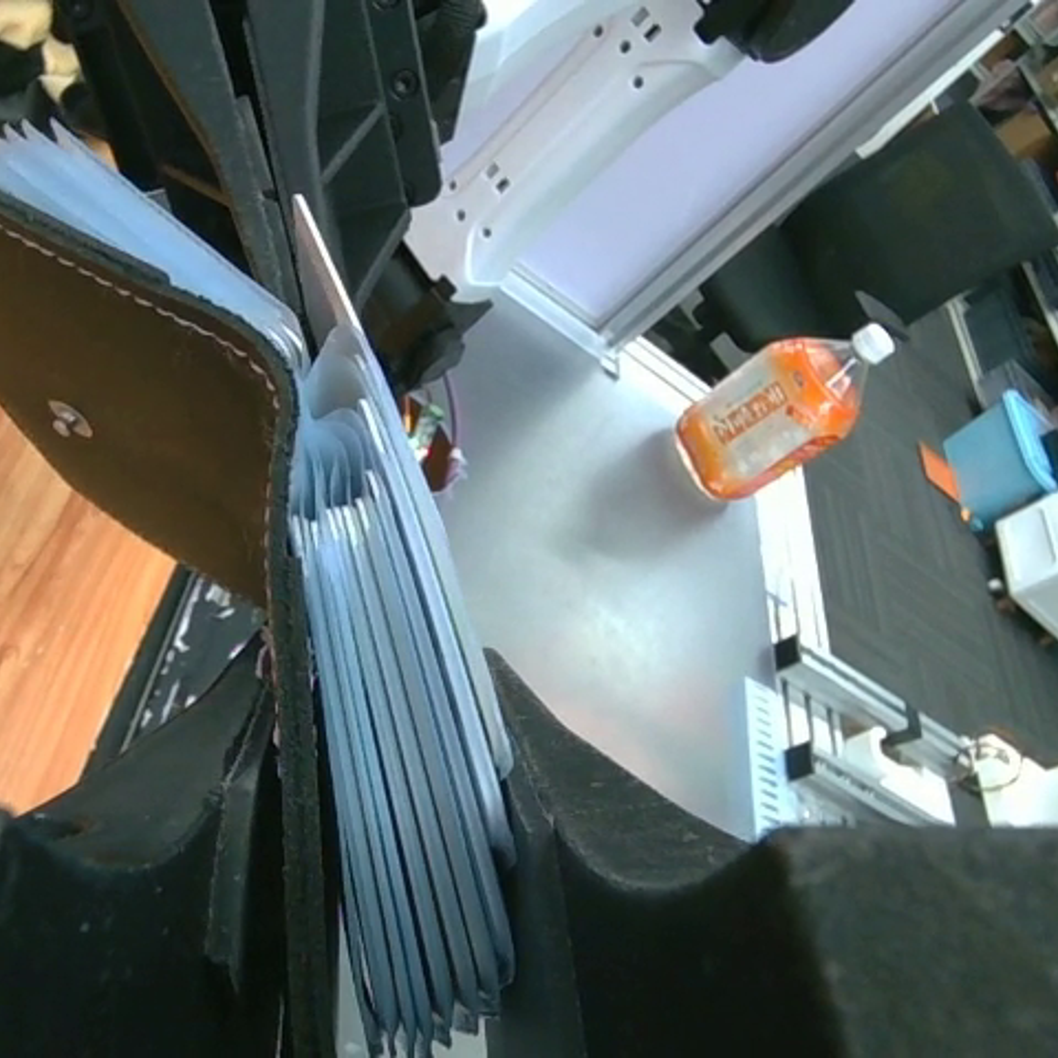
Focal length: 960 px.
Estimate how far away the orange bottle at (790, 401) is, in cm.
81.2
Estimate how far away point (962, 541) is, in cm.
357.4
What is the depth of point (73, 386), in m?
0.12
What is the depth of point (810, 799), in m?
0.77
